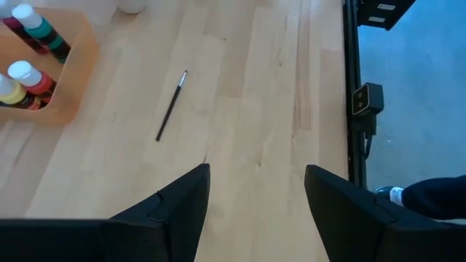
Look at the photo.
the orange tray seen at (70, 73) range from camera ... 36.1 cm.
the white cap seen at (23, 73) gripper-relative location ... Left by 28.7 cm / up by 2.5 cm / forward by 21.5 cm.
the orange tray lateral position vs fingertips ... Left by 26.7 cm.
